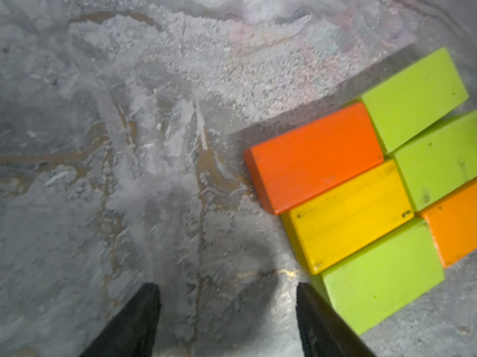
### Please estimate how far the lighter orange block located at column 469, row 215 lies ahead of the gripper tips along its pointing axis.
0.027 m

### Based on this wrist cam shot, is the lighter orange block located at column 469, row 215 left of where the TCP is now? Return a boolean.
False

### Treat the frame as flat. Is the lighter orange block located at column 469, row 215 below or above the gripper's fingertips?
Above

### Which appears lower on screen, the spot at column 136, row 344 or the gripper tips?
The spot at column 136, row 344

